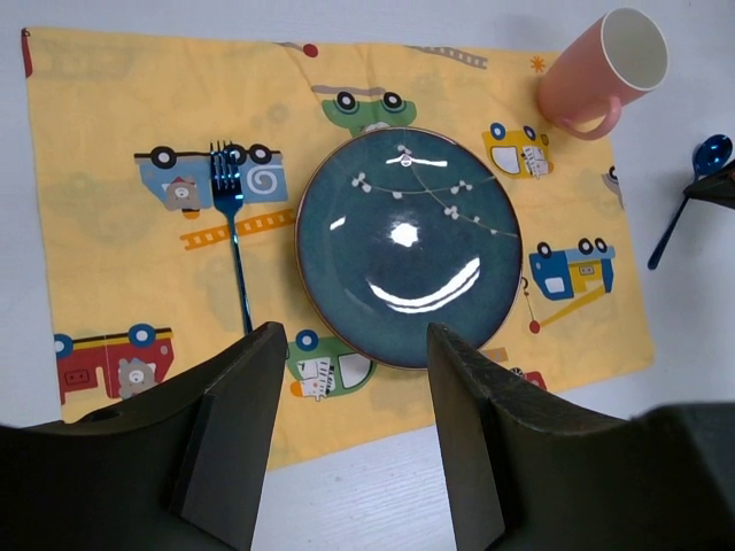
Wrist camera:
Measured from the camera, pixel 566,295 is 465 millimeters away.
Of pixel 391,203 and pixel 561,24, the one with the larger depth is pixel 561,24.
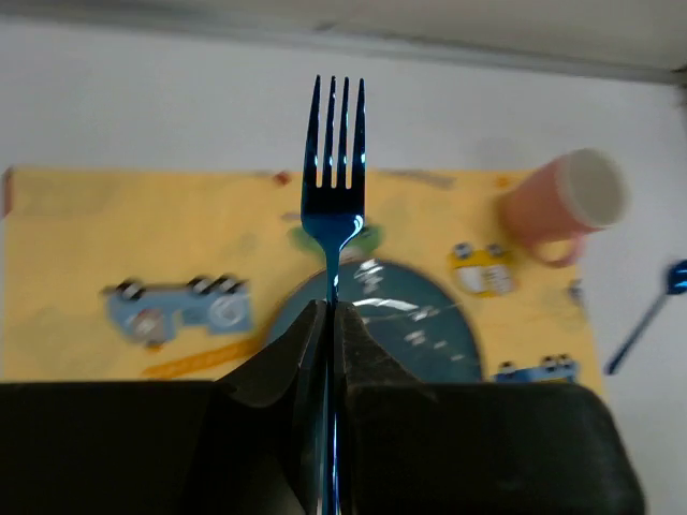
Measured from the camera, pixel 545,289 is 473 millimeters away.
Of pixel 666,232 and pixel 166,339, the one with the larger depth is pixel 666,232.
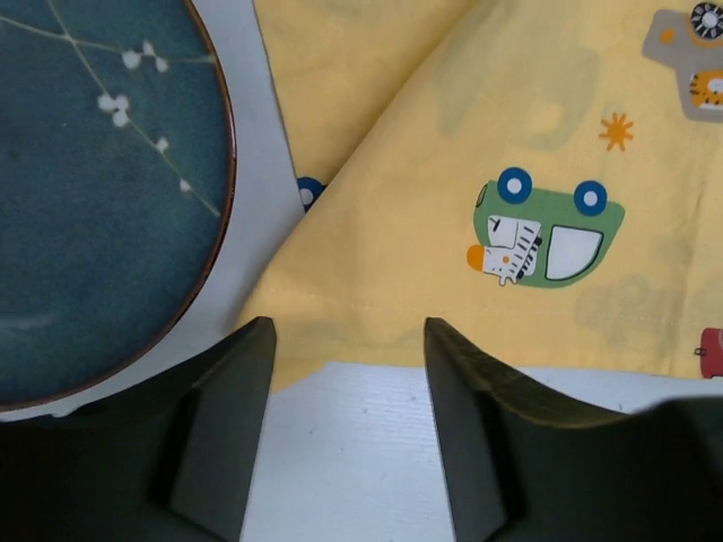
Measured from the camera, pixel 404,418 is 238 millimeters away.
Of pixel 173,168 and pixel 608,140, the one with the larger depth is pixel 608,140.
